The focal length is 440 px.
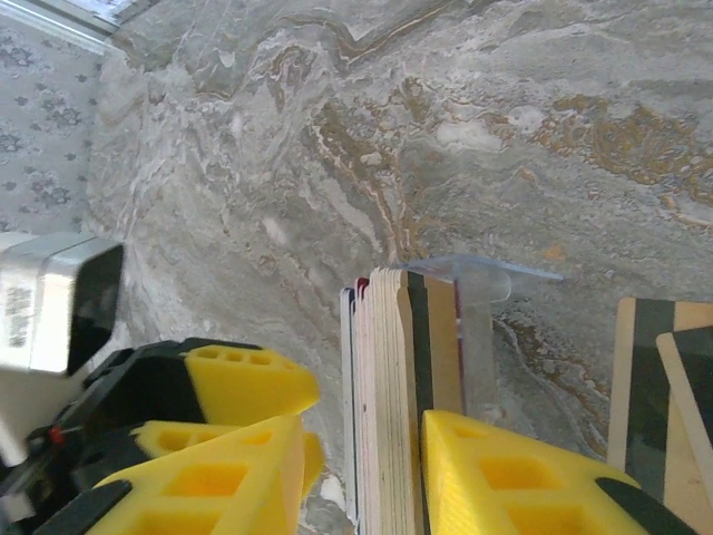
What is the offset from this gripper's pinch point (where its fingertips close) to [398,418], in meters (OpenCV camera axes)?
(0.009, 0.004, 0.020)

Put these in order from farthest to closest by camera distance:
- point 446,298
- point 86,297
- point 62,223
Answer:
1. point 62,223
2. point 86,297
3. point 446,298

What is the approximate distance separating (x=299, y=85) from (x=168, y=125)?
0.206 m

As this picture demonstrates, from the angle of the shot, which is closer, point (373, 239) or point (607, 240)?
point (607, 240)

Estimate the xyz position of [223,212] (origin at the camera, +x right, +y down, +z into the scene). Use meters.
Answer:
(-0.114, -0.047, 0.369)

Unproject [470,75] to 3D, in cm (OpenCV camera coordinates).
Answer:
(5.9, -10.0, 22.5)

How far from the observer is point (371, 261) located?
25.8 centimetres

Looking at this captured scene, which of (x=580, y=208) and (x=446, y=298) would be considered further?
(x=580, y=208)

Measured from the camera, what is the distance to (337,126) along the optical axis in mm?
287

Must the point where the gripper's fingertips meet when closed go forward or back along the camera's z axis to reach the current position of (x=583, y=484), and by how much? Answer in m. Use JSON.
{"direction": "back", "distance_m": 0.032}

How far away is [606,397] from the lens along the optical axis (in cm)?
17.3

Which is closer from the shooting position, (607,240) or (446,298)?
(446,298)

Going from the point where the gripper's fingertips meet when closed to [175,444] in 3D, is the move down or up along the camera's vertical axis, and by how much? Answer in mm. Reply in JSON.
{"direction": "down", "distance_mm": 24}

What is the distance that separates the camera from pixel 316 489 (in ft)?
0.894

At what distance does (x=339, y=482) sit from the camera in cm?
25.9

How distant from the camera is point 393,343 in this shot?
0.381 ft

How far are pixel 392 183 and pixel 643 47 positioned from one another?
0.427ft

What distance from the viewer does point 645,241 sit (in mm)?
169

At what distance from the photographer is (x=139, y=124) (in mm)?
502

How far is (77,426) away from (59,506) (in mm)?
26

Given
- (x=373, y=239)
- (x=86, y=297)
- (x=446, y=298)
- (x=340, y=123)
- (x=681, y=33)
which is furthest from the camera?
(x=340, y=123)

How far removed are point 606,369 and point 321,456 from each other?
4.66 inches

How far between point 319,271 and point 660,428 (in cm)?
19.6

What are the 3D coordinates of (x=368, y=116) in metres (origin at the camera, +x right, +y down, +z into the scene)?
(0.006, -0.094, 0.270)

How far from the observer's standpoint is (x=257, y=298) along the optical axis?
1.076 ft

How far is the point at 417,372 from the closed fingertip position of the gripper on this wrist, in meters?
0.025

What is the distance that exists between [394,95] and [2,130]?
0.593m
